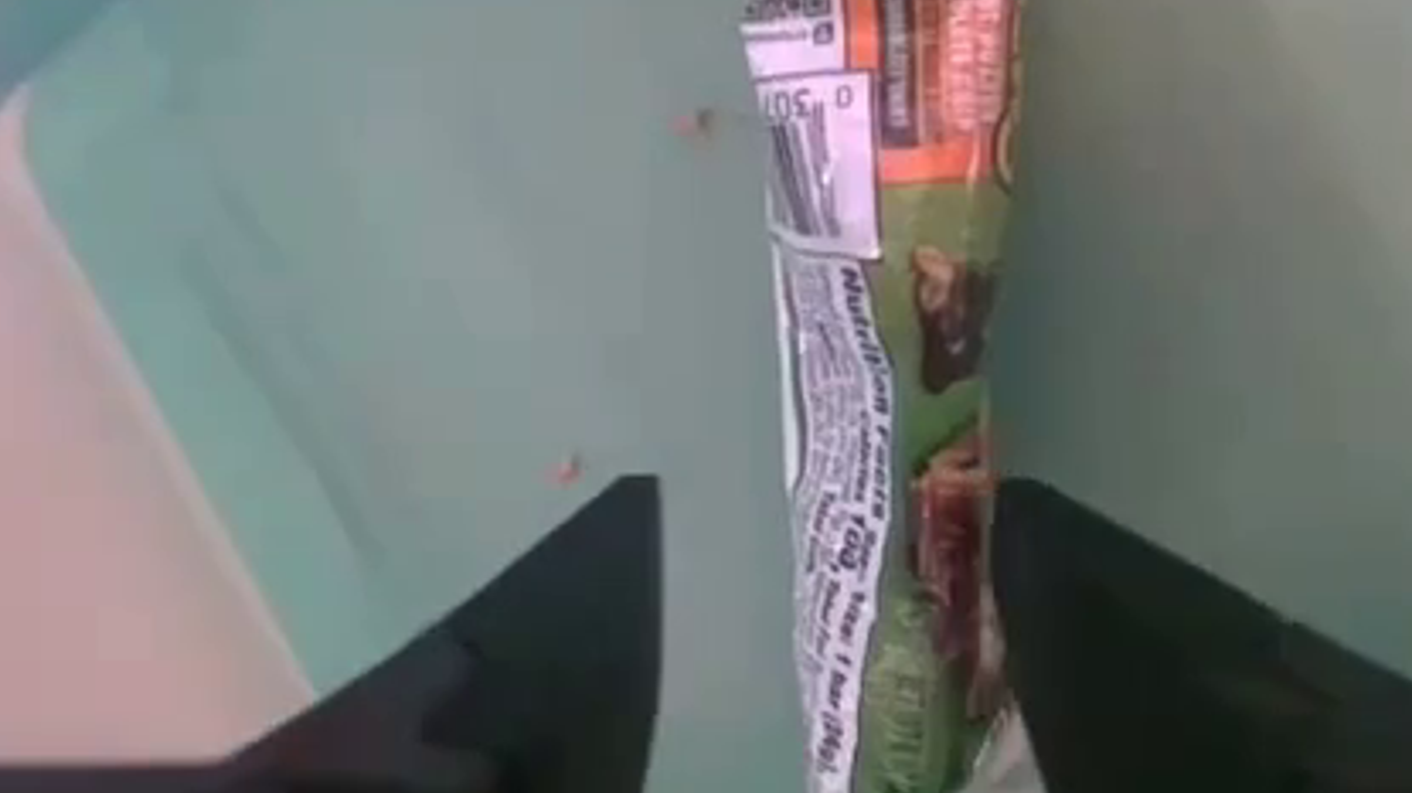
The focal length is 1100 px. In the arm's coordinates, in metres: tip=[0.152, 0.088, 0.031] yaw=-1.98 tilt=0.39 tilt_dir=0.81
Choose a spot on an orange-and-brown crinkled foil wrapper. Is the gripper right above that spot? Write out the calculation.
Orange-and-brown crinkled foil wrapper: at (893, 277)
Spot straight below the gripper: (886, 480)
Offset right in the picture ≈ 0.000 m
Offset up in the picture ≈ 0.023 m
Picture right, in the arm's axes = (cos(yaw), sin(yaw)) = (cos(-1.98), sin(-1.98)) = (-0.398, -0.917)
Picture up, in the arm's axes = (-sin(yaw), cos(yaw)) = (0.917, -0.398)
Move = offset right · picture right + offset up · picture up = 0.000 · (-0.398, -0.917) + 0.023 · (0.917, -0.398) = (0.021, -0.009) m
Target = tip + move = (0.152, 0.088) + (0.021, -0.009) = (0.173, 0.079) m
Distance to move = √(0.021² + (-0.009)²) = 0.023 m
Lined up (within 0.02 m)? 0.023 ≥ 0.02, so no
